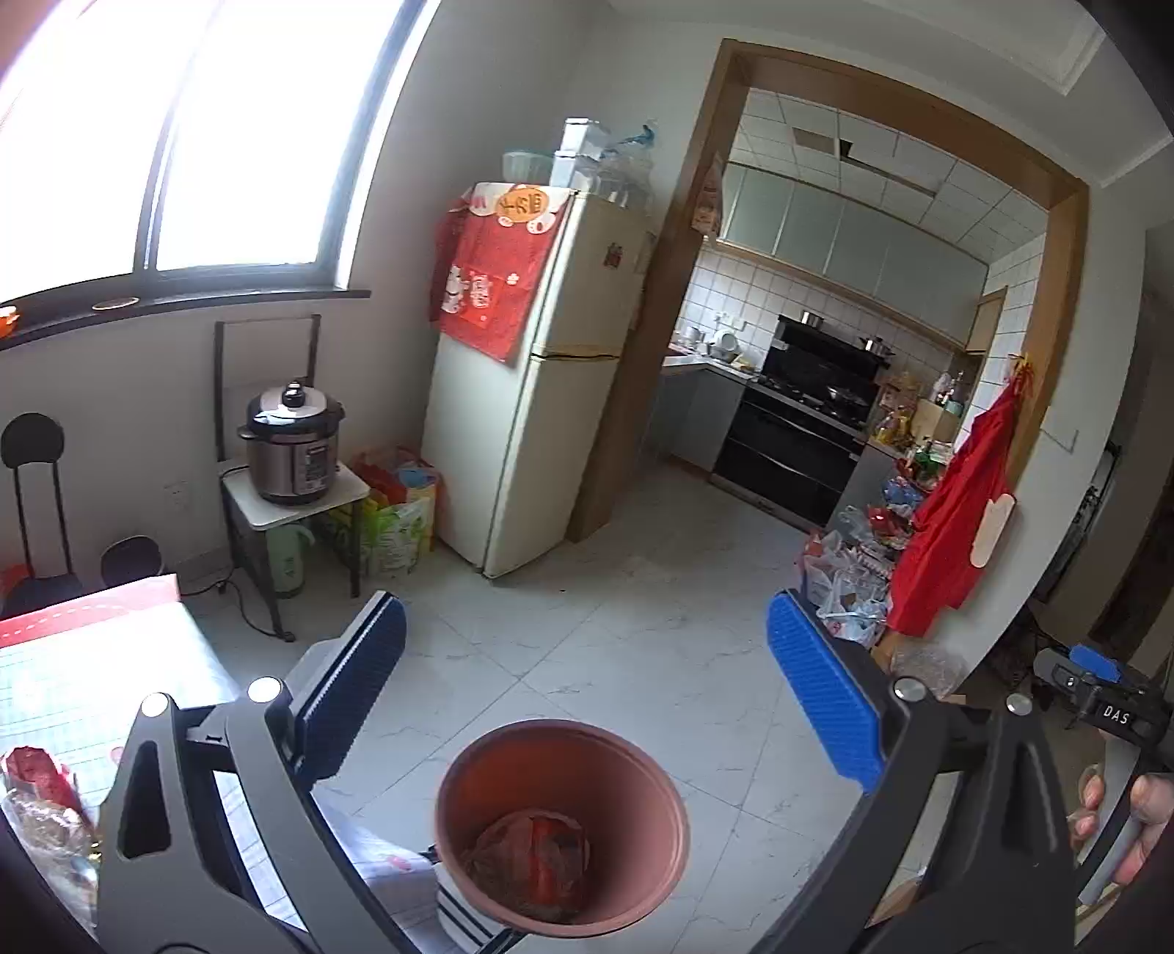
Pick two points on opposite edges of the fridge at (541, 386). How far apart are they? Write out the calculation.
Real size ≈ 64.0 cm
Opposite edges: (436, 352), (603, 406)
Apparent size = √((603 − 436)² + (406 − 352)²) = 176 px
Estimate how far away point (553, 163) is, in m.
1.17
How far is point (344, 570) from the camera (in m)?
1.42
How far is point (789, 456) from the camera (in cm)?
280.5
